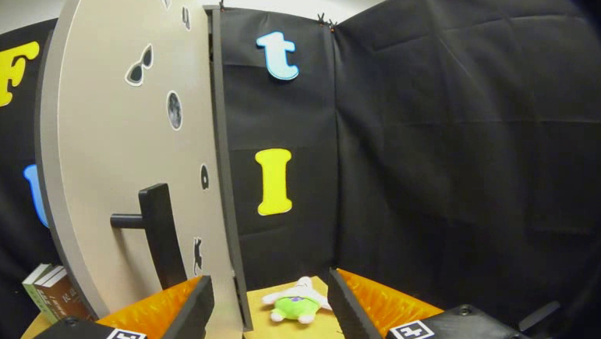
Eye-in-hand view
Q: Measure the straight-line distance from pixel 245,18 to pixel 405,70. Give it in cm.
A: 78 centimeters
Q: Depth of pixel 340,128 from the viewer? Give it in cm.
A: 125 centimeters
Q: Which sits in front relative to the camera, pixel 404,308 or pixel 380,267?
A: pixel 404,308
Q: I need to know: is pixel 351,89 nearer the camera than pixel 252,30 is? Return a boolean.
A: false
Q: What's the depth of pixel 245,18 in this frame? Give it in cm.
A: 100 centimeters
Q: Can you tell how far pixel 405,70 is from the camera? Give it in cm.
A: 91 centimeters
